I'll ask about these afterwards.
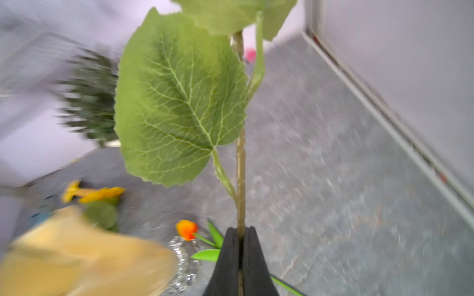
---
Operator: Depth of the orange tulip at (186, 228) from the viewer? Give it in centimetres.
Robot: The picture puts the orange tulip at (186, 228) at a depth of 32.9 centimetres.
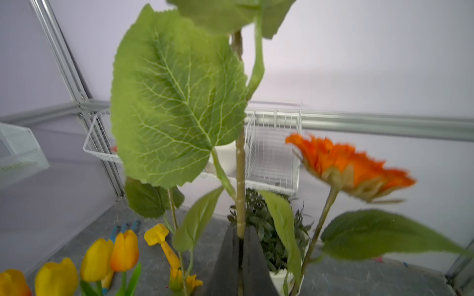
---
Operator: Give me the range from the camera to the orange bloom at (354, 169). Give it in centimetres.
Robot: In this image, the depth of the orange bloom at (354, 169) is roughly 12.1 centimetres.
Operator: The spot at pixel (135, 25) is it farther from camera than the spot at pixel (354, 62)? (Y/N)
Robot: N
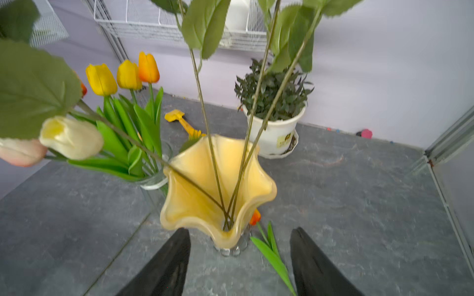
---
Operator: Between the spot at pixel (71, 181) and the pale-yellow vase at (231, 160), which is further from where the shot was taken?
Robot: Between the pale-yellow vase at (231, 160) and the spot at pixel (71, 181), the one lying at greater depth is the spot at pixel (71, 181).
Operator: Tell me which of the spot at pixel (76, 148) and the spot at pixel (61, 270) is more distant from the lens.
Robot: From the camera's viewpoint, the farther of the spot at pixel (76, 148) and the spot at pixel (61, 270) is the spot at pixel (61, 270).
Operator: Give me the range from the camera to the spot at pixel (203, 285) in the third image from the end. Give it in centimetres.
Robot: The spot at pixel (203, 285) in the third image from the end is at a depth of 30.6 centimetres.
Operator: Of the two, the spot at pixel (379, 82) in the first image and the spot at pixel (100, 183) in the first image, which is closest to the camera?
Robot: From the camera's viewpoint, the closer of the spot at pixel (379, 82) in the first image and the spot at pixel (100, 183) in the first image is the spot at pixel (379, 82) in the first image.
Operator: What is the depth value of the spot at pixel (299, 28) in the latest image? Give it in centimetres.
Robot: The spot at pixel (299, 28) in the latest image has a depth from the camera of 17.6 centimetres.
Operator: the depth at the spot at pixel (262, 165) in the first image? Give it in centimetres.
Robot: The distance between the lens and the spot at pixel (262, 165) in the first image is 35.8 centimetres.
